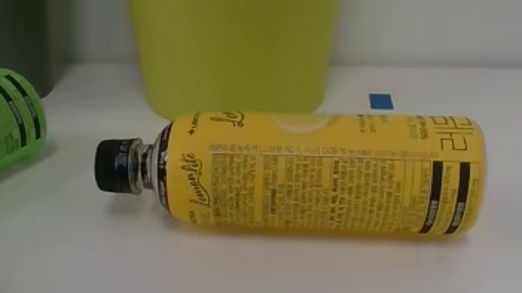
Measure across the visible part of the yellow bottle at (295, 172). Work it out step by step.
True size ≈ 20.5 cm
Opposite edges: (95, 167), (484, 178)
Size in the image = √((484 - 95)² + (178 - 167)²) = 389 px
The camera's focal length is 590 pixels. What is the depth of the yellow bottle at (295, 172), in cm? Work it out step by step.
Distance = focal length · true size / size in the image = 590 · 20.5 / 389 = 31.1 cm
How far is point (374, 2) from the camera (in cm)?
57.3
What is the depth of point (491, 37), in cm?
58.1
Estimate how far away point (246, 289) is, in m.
0.290
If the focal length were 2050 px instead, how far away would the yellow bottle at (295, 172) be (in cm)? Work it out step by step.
Distance = focal length · true size / size in the image = 2050 · 20.5 / 389 = 108.0 cm
